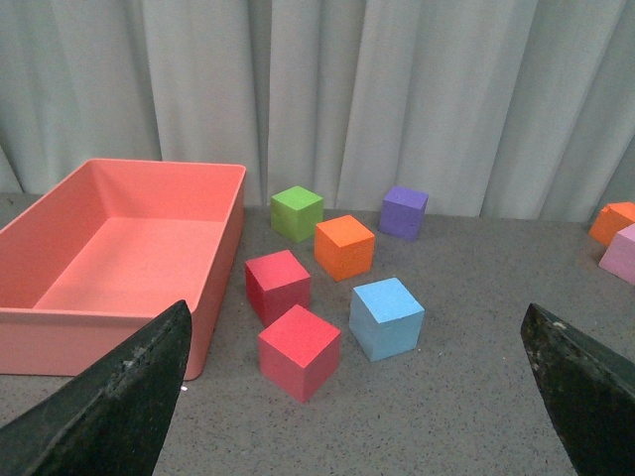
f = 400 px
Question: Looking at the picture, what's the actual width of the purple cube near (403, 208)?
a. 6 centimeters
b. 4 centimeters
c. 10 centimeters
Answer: a

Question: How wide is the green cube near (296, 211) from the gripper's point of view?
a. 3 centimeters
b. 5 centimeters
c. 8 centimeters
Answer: c

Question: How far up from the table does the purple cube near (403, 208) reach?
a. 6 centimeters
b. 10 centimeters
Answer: a

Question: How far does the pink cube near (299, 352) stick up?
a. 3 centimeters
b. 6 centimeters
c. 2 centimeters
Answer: b

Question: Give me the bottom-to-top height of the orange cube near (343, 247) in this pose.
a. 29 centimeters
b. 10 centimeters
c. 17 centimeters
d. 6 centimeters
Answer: d

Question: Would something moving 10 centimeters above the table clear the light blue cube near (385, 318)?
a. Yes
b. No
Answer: a

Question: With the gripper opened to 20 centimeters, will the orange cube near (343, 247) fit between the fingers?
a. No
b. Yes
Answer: b

